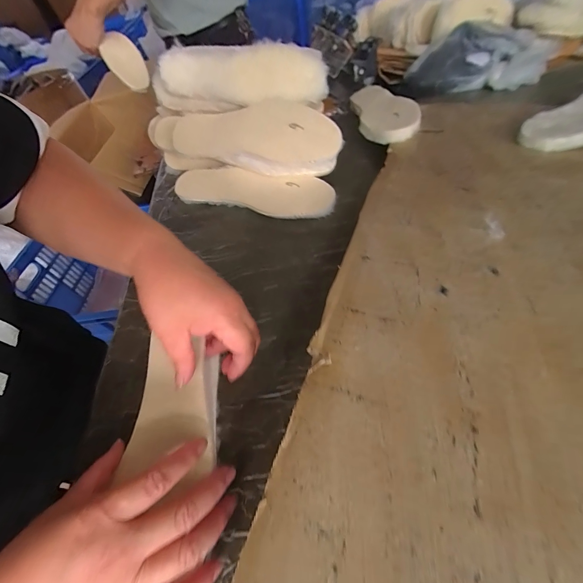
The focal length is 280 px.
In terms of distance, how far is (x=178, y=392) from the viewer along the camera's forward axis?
0.865 feet

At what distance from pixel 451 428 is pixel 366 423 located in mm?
47

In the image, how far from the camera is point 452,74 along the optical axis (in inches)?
22.46

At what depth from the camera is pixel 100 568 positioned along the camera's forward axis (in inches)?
6.54

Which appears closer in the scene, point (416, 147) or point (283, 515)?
point (283, 515)

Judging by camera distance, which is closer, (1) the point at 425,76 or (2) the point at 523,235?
(2) the point at 523,235

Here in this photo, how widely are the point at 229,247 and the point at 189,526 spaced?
12.77 inches

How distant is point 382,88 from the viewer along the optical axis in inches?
23.75

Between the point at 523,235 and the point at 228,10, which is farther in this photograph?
the point at 228,10

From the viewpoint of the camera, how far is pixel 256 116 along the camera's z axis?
0.451m

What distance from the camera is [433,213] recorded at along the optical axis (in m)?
0.311

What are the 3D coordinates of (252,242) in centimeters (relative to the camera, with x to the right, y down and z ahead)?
(-5.9, -7.4, 42.5)

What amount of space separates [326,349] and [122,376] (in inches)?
9.62

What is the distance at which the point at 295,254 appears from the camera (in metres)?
0.395

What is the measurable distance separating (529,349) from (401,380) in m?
0.087

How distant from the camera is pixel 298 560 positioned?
0.421 feet

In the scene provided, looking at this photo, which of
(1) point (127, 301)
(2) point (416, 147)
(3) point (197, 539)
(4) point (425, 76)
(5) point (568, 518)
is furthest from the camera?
(4) point (425, 76)

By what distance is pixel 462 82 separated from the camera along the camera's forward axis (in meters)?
0.567

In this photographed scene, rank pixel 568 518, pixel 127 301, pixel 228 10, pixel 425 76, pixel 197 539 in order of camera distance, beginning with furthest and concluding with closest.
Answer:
pixel 228 10 → pixel 425 76 → pixel 127 301 → pixel 197 539 → pixel 568 518

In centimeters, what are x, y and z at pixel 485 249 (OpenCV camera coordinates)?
(17.9, -3.9, 26.1)

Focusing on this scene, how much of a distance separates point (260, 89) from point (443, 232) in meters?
0.359

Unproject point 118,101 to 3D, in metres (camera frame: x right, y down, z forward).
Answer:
(-0.743, -0.814, 1.211)

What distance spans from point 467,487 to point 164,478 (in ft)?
0.600
